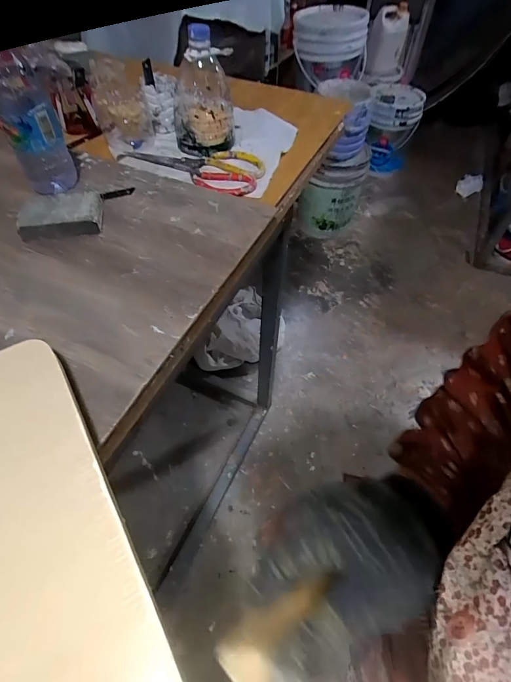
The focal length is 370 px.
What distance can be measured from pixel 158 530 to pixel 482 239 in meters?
1.789

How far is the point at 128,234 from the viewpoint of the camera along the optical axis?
1.607 feet

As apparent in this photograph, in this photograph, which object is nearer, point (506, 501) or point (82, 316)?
point (506, 501)

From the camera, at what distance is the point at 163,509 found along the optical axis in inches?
41.92

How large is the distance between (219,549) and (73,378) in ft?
2.766

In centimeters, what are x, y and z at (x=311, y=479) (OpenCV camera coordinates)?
(17.0, 41.9, 113.5)

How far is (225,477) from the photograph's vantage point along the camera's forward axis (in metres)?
1.115

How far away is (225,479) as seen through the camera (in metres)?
1.111

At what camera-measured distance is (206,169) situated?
0.599 m

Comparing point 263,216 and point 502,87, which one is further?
point 502,87

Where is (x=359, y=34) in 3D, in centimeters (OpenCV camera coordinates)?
(39.6, -116.9, 142.5)

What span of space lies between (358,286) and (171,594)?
51.48 inches

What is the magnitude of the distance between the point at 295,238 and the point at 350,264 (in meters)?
0.297

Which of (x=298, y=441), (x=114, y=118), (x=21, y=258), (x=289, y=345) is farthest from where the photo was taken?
(x=289, y=345)

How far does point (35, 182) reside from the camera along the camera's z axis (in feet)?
1.726

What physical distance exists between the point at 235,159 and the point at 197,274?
26.9cm

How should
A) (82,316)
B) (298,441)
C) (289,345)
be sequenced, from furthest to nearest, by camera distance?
(289,345), (298,441), (82,316)

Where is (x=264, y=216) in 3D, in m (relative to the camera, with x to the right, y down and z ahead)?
(0.012, -0.173, 0.522)

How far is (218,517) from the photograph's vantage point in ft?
3.475

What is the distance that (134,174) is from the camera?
0.575 meters

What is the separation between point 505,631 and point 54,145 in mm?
646

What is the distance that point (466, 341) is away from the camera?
4.347 feet

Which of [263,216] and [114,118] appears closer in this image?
[263,216]
